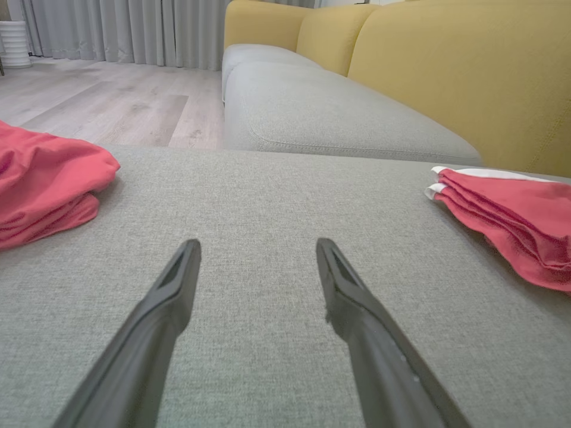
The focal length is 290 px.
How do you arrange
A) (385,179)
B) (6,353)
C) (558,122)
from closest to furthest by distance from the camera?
1. (6,353)
2. (385,179)
3. (558,122)

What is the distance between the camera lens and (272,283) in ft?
0.612

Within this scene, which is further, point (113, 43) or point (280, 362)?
point (113, 43)

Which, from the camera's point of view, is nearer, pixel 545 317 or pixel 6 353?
pixel 6 353

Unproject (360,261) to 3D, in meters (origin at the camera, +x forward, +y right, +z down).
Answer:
(0.215, 0.054, 0.035)

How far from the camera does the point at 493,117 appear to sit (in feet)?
2.412

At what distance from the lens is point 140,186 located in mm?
264

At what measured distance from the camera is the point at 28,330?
134mm

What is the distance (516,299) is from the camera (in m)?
0.208

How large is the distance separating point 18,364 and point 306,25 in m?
2.690

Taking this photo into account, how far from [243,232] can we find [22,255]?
0.499 feet

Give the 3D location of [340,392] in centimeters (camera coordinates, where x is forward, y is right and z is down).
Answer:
(14.0, 2.7, 8.7)

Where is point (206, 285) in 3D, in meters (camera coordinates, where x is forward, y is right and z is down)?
(0.176, -0.050, 0.045)

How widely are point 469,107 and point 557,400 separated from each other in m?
0.820

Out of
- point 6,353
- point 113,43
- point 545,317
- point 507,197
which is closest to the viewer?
point 6,353

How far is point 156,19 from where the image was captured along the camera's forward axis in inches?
117.20

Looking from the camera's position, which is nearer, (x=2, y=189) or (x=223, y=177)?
(x=2, y=189)

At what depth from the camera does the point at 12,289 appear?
15.2cm

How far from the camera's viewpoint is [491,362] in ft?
0.547

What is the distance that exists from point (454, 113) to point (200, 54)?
3.171 m

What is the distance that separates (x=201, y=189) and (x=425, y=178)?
27.0 centimetres

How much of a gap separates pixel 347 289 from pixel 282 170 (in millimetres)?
266

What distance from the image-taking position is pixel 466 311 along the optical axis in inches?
7.60
